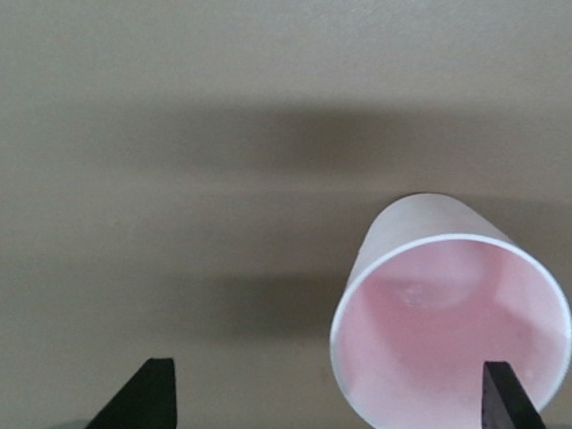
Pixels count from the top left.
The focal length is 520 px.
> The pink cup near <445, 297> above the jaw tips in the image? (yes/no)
yes
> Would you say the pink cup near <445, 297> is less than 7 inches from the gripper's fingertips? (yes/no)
yes
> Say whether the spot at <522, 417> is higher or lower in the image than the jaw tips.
lower
